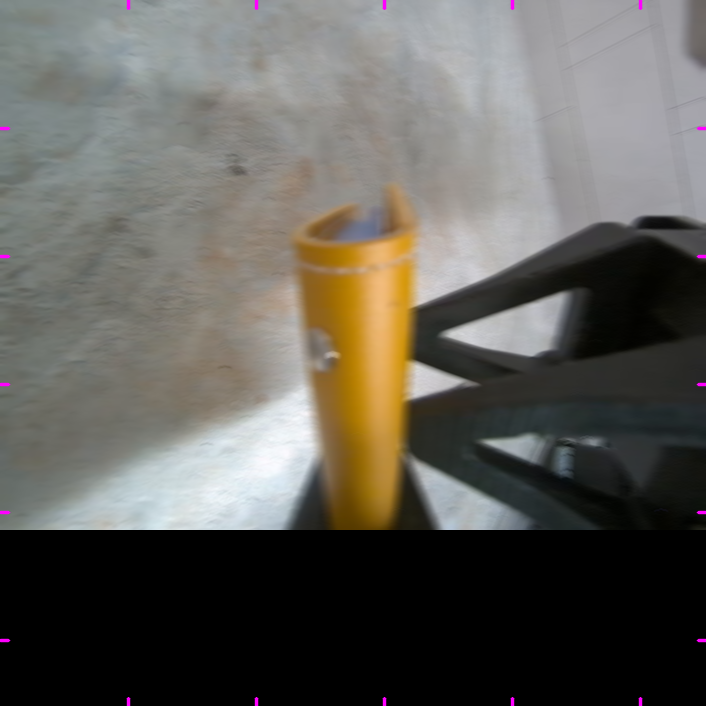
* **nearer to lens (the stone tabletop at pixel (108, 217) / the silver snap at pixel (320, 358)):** silver snap
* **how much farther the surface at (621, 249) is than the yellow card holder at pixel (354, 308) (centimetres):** 4.8
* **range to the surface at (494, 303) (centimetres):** 10.2
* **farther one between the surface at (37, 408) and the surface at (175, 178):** surface at (175, 178)
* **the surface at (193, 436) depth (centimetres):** 14.0
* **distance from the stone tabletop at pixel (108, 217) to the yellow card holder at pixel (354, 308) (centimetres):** 13.0
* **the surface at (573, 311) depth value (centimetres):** 10.7
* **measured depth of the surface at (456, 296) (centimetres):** 10.4
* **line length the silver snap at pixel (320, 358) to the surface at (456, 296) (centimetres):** 6.6
